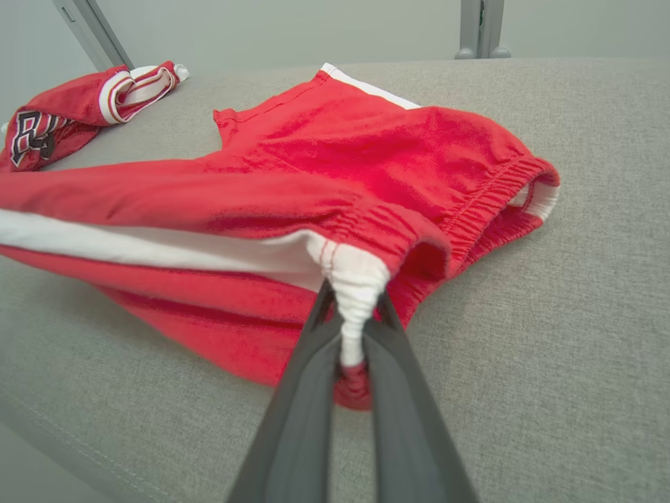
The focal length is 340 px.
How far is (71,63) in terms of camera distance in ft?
2.805

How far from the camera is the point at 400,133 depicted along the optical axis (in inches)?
9.23

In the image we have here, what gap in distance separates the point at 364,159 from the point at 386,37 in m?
0.629

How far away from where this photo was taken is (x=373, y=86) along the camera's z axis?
364 millimetres

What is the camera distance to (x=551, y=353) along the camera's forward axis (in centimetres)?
16.2

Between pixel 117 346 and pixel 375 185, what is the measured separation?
205 millimetres

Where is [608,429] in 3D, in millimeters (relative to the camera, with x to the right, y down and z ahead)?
(116, 75, 141)

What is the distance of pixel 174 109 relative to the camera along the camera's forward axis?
440 mm

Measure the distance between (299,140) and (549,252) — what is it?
0.188m

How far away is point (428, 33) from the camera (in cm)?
69.5

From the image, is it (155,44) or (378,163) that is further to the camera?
(155,44)

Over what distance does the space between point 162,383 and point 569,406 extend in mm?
218

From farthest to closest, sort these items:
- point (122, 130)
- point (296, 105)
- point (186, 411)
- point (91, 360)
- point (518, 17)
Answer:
point (518, 17), point (122, 130), point (296, 105), point (91, 360), point (186, 411)

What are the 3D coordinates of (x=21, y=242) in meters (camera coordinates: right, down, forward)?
(-0.143, -0.004, 0.155)

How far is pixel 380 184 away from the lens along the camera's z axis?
0.748ft

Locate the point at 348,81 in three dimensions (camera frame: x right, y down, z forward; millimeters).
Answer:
(15, -177, 357)

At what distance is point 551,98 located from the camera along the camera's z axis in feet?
0.938

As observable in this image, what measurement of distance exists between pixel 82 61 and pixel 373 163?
102.6 cm

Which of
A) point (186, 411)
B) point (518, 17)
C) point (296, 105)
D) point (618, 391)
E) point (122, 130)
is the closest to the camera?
point (618, 391)

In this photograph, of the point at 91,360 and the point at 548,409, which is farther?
the point at 91,360

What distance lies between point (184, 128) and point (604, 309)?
1.351 ft

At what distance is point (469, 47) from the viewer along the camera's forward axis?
684 millimetres

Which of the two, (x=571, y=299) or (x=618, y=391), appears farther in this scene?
(x=571, y=299)
